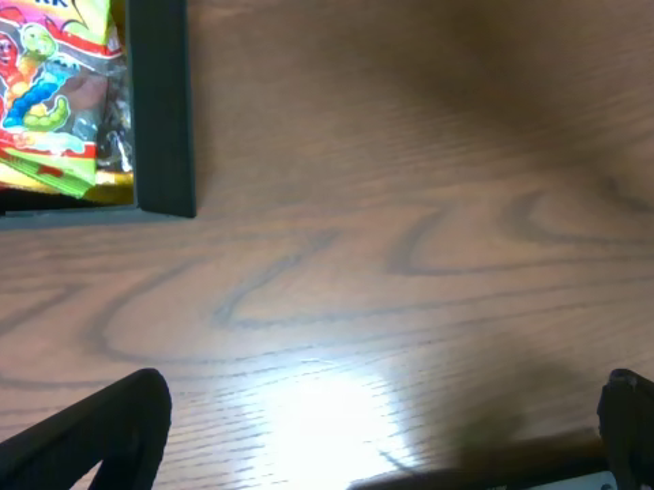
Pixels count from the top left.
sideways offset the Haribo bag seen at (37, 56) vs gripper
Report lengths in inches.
Left by 8 inches.
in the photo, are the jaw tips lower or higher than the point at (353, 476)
Higher.
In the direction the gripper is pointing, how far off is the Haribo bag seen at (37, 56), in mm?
Approx. 195 millimetres.
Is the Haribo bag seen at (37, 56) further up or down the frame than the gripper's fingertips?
Up.
